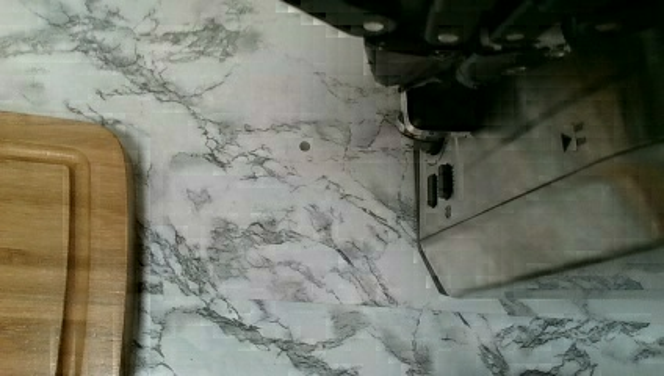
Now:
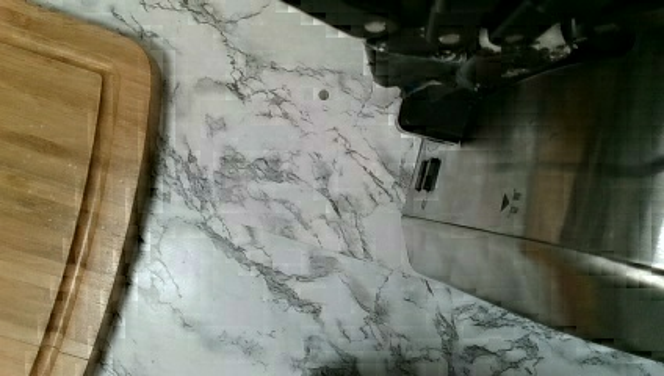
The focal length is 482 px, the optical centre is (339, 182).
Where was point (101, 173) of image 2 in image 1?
[81, 273]
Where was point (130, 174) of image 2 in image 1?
[117, 266]
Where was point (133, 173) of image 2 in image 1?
[120, 264]
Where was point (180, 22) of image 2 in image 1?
[143, 105]
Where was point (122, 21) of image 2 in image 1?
[80, 113]
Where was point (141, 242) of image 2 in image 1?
[138, 347]
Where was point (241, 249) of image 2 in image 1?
[255, 328]
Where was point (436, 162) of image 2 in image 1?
[447, 166]
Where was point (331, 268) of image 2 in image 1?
[357, 324]
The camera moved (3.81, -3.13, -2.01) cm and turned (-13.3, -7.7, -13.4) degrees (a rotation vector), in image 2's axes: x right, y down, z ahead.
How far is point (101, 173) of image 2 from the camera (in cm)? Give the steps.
In image 1: (81, 273)
Lens distortion: small
Corrected for the turn = (81, 273) rotated by (13.3, 7.7, 13.4) degrees = (159, 108)
Shift in y = 108 - 173 = -65 px
Pixels from centre = 108 - 182 = -74 px
Depth = (focal length * move down - pixels from centre * move ahead) / shift = (482 * (-3.13) - (-74) * (-2.01)) / (-65) = (-1508.66 - 148.74) / (-65) = -1657.4 / (-65) = 25.5 cm
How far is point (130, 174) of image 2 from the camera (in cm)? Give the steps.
In image 1: (117, 266)
Lens distortion: small
Corrected for the turn = (117, 266) rotated by (13.3, 7.7, 13.4) degrees = (192, 109)
Shift in y = 109 - 174 = -65 px
Pixels from centre = 109 - 182 = -73 px
Depth = (focal length * move down - pixels from centre * move ahead) / shift = (482 * (-3.13) - (-73) * (-2.01)) / (-65) = (-1508.66 - 146.73) / (-65) = -1655.39 / (-65) = 25.5 cm
